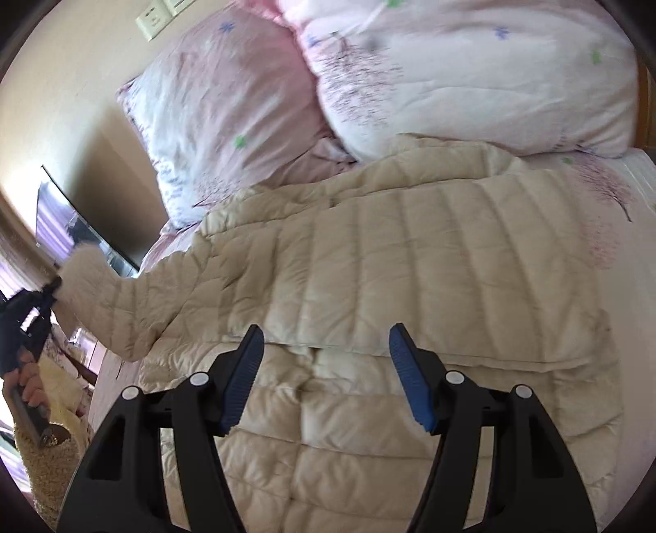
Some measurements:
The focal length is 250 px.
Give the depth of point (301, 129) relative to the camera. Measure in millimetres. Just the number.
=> 336
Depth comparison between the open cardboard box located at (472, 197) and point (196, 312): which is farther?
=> can't see any open cardboard box
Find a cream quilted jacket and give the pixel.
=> (402, 263)
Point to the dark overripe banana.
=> not in this picture
